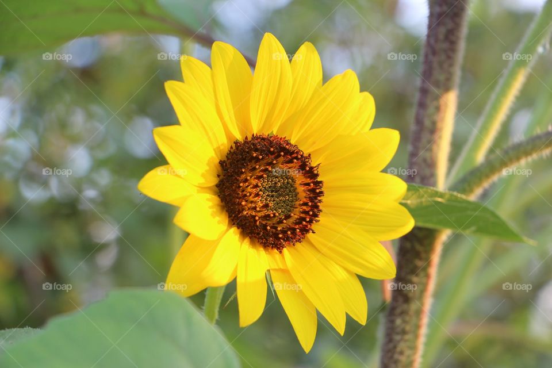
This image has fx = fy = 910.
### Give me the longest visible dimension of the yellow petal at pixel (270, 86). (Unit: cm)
about 3.5 cm

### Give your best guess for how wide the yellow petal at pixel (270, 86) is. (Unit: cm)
about 1.4 cm

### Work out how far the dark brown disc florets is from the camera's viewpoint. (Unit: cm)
about 36.5 cm

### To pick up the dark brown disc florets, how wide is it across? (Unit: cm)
about 3.9 cm

